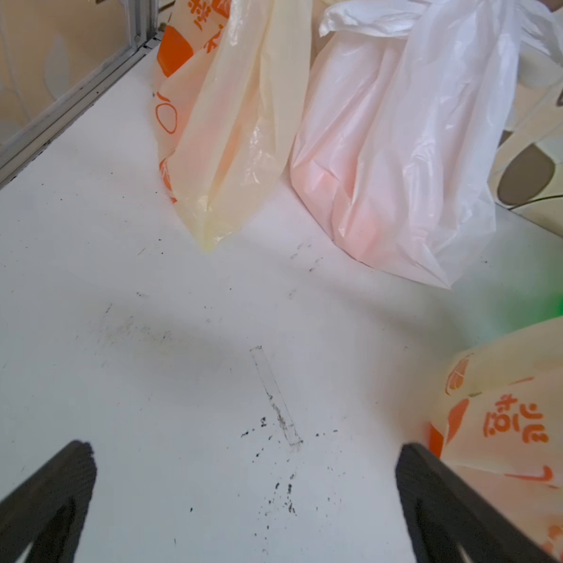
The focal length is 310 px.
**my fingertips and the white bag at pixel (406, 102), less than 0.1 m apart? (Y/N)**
N

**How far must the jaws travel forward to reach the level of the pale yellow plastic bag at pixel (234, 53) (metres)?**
0.225

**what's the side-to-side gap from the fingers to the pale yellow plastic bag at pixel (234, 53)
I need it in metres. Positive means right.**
-0.010

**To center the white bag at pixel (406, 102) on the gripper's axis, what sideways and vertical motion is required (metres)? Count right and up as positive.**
0.145, 0.095

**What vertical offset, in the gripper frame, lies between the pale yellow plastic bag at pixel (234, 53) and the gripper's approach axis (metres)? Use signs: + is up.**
0.125

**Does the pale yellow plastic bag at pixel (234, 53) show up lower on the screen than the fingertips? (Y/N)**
N

